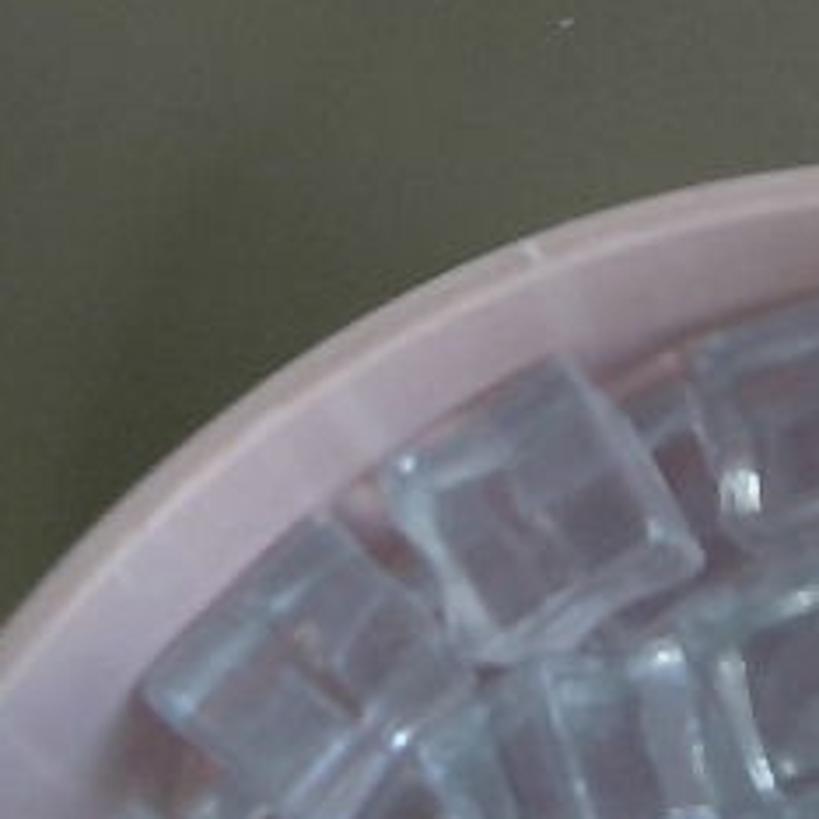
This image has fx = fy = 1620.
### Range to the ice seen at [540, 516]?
Roughly 16.4 centimetres.

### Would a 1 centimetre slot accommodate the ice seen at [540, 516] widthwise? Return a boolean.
False

